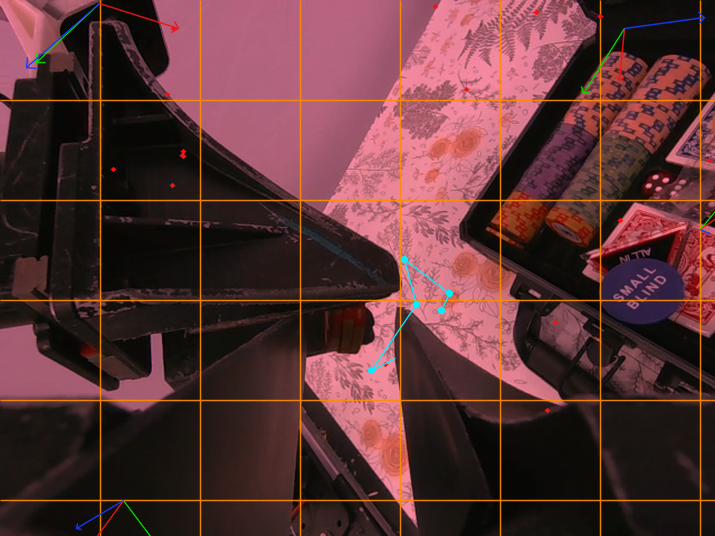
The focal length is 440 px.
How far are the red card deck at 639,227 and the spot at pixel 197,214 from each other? ~31.5 centimeters
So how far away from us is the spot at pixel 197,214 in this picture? ~12.6 centimeters
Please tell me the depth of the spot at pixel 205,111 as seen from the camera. ~61.7 centimeters
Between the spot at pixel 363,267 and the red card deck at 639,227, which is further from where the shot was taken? the red card deck at 639,227
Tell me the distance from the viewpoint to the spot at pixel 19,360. ~60.0 centimeters
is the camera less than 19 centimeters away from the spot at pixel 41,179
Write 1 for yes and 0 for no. 1
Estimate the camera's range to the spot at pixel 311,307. ~12.6 centimeters
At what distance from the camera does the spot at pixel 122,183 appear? ~12.2 centimeters
